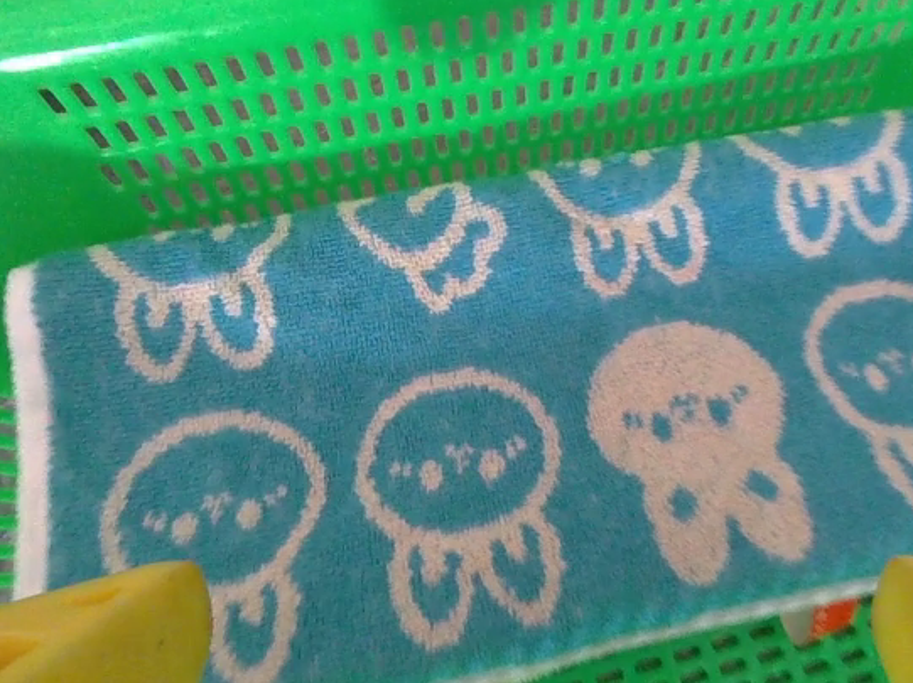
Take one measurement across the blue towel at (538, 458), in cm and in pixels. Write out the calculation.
Actual size ≈ 12.3 cm
Edge pixels: (487, 181), (576, 659)
Apparent size = √((576 − 487)² + (659 − 181)²) = 486 px
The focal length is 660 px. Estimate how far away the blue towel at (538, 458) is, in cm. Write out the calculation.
Distance from the camera = focal length × actual size ÷ apparent size = 660 × 12.3 ÷ 486 = 16.7 cm
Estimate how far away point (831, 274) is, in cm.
18.1
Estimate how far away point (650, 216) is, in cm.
18.2
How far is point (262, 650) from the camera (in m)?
0.14
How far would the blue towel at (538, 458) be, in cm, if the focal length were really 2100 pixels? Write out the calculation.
Distance from the camera = focal length × actual size ÷ apparent size = 2100 × 12.3 ÷ 486 = 53.1 cm
